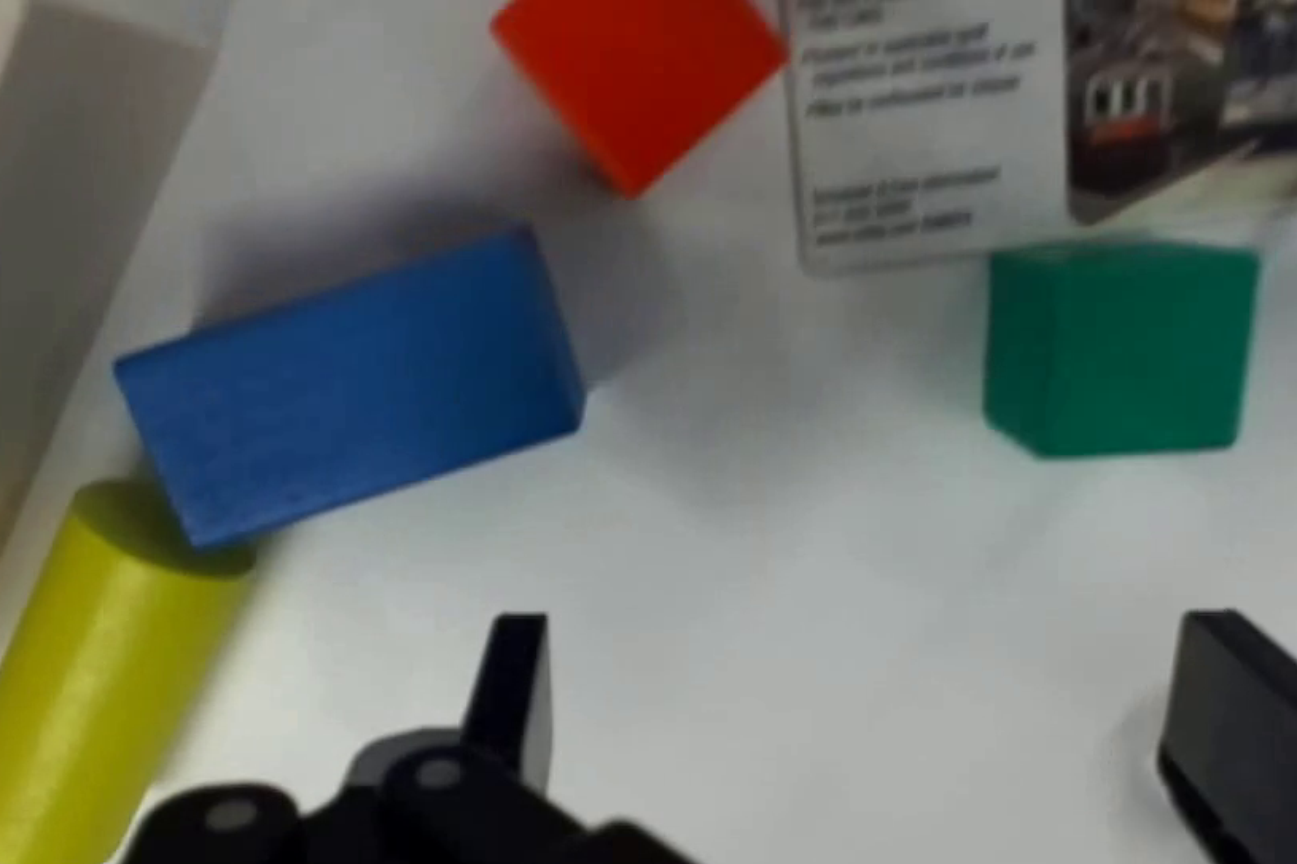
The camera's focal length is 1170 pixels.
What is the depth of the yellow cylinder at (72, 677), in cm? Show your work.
Real size ≈ 2.8 cm
Opposite edges: (9, 648), (178, 725)
Apparent size = sqrt((178 - 9)^2 + (725 - 648)^2) = 186 px
Distance = focal length * real size / apparent size = 1170 * 2.8 / 186 = 17.6 cm
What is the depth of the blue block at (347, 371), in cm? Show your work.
Real size ≈ 2.9 cm
Opposite edges: (322, 294), (386, 491)
Apparent size = sqrt((386 - 322)^2 + (491 - 294)^2) = 207 px
Distance = focal length * real size / apparent size = 1170 * 2.9 / 207 = 16.4 cm
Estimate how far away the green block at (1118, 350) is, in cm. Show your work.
Real size ≈ 3.8 cm
Opposite edges: (989, 350), (1248, 350)
Apparent size = 1248 - 989 = 259 px
Distance = focal length * real size / apparent size = 1170 * 3.8 / 259 = 17.2 cm
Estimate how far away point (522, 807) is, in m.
0.108
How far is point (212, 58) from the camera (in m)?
0.177
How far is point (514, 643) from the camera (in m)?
0.144
